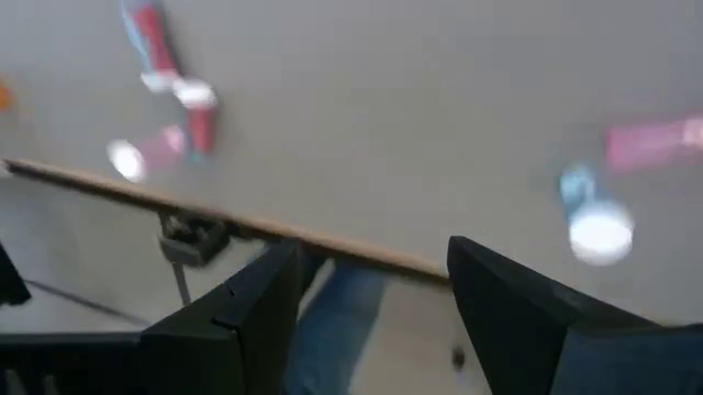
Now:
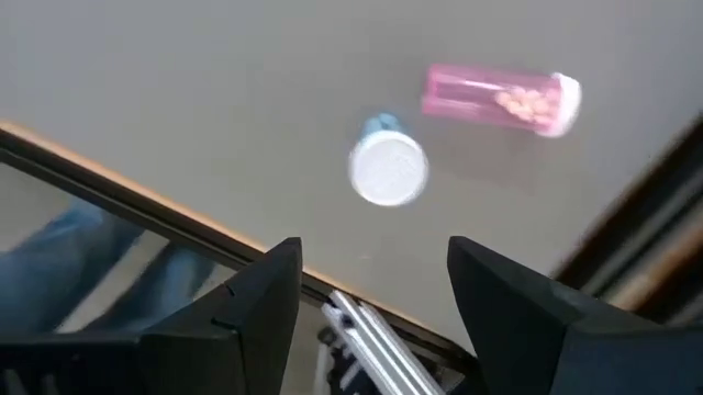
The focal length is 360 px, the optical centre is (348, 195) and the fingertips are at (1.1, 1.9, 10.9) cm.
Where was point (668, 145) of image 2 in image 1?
out of view
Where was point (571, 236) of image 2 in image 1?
out of view
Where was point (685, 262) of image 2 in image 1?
out of view
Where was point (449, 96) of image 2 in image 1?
[634, 149]
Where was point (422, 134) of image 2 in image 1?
[615, 183]
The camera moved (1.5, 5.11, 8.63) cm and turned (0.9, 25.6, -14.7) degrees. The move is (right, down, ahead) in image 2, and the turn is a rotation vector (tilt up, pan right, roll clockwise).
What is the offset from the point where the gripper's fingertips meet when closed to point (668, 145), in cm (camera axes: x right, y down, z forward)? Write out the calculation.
Same point in image 1: out of view, so can't triangulate
Depth ≈ 16.6 cm
Right of the camera ≈ 15.0 cm
Down from the camera ≈ -2.4 cm
Offset = (right, down, depth) − fingertips = (15.0, -2.4, 16.6) − (1.1, 1.9, 10.9) = (13.9, -4.3, 5.7) cm
Would the fingertips close on that exact spot? no
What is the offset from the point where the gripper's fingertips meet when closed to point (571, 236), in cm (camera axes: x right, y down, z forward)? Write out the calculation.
Same point in image 1: out of view, so can't triangulate
Depth ≈ 18.7 cm
Right of the camera = (x − centre x) × depth / focal length = (571 − 348) × 18.7 / 360 = 11.6 cm
Down from the camera = (y − centre y) × depth / focal length = (236 − 195) × 18.7 / 360 = 2.1 cm
Offset = (right, down, depth) − fingertips = (11.6, 2.1, 18.7) − (1.1, 1.9, 10.9) = (10.5, 0.2, 7.8) cm
Would the fingertips close on that exact spot? no
